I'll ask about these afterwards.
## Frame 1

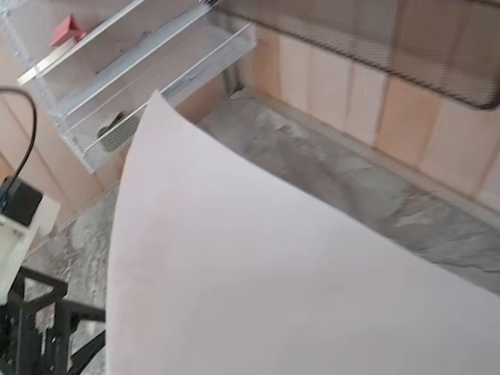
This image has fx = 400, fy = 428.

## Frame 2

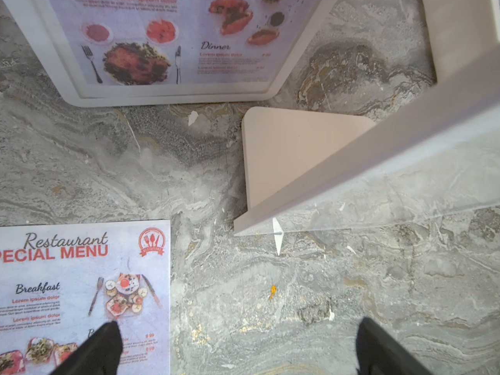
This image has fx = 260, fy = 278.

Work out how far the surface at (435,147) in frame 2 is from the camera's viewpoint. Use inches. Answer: Roughly 2.7 inches from the viewpoint.
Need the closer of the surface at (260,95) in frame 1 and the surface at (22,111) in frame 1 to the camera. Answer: That's the surface at (22,111) in frame 1.
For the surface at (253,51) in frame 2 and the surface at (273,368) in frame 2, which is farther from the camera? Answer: I'd go with the surface at (273,368) in frame 2.
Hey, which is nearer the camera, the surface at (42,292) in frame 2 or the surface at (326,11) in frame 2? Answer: That would be the surface at (326,11) in frame 2.
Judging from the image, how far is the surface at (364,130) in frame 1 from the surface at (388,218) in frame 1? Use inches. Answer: It comes to 6.2 inches.
